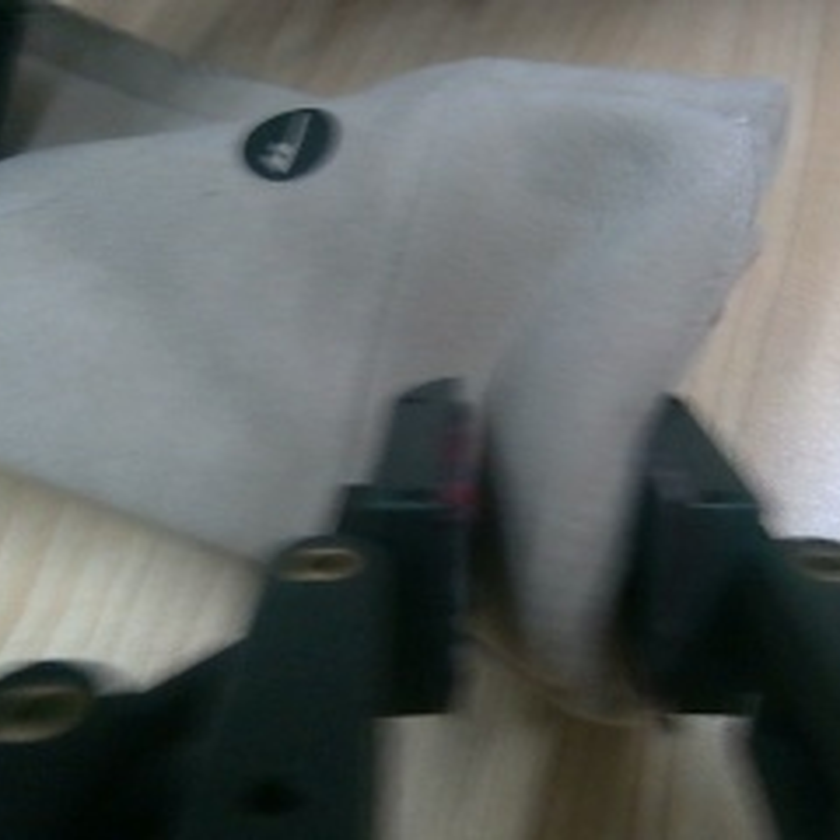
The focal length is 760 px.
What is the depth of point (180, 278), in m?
0.132
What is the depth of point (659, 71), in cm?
13.6
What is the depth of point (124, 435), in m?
0.118
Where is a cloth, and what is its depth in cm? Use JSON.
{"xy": [145, 323], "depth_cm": 13.0}
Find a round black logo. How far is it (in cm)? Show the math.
Location: (295, 127)
Endpoints: (247, 160), (333, 131)
Apparent span = √((333 − 247)² + (160 − 131)²) = 91 px
Physical span ≈ 1.7 cm
Depth = focal length × physical span / apparent span = 760 × 1.7 / 91 = 14.2 cm
